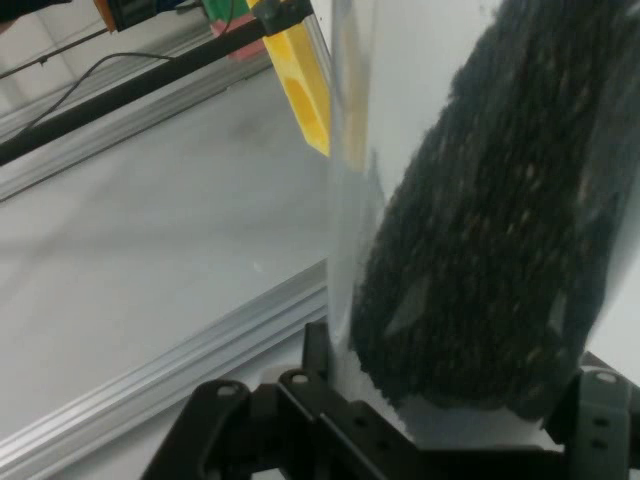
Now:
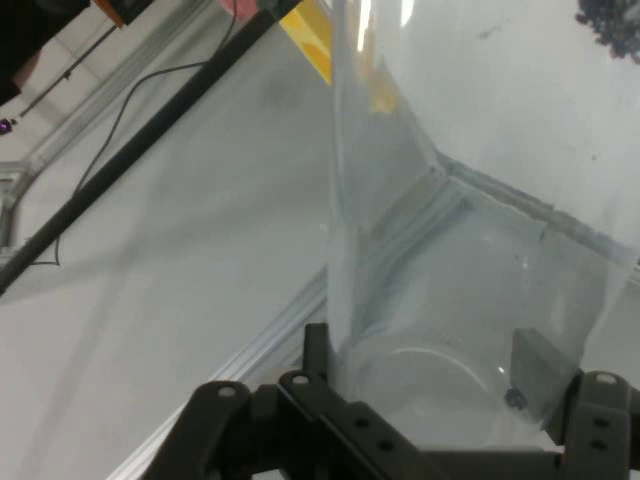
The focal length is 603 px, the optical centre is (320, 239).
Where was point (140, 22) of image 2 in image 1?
[132, 34]
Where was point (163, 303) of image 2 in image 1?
[67, 305]
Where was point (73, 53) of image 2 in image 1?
[55, 42]
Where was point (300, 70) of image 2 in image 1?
[276, 115]
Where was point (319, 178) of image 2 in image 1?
[267, 218]
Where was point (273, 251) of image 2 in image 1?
[200, 278]
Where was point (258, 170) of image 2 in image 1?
[208, 196]
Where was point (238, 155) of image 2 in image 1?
[192, 178]
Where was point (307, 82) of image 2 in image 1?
[280, 127]
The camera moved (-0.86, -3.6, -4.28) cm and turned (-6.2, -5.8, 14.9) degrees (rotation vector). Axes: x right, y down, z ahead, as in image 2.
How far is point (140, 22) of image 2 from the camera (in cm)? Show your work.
Same point in image 1: (132, 34)
Lens distortion: small
With the camera's turn undone = (132, 34) rotated by (6.2, 5.8, -14.9) degrees = (136, 15)
Parallax in y = 15 - 22 = -7 px, too small to triangulate
Depth ~ 366.7 cm
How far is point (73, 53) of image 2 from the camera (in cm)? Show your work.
Same point in image 1: (55, 42)
Lens distortion: small
With the camera's turn undone = (55, 42) rotated by (6.2, 5.8, -14.9) degrees = (68, 46)
Parallax in y = 46 - 53 = -7 px, too small to triangulate
Depth ~ 360.4 cm
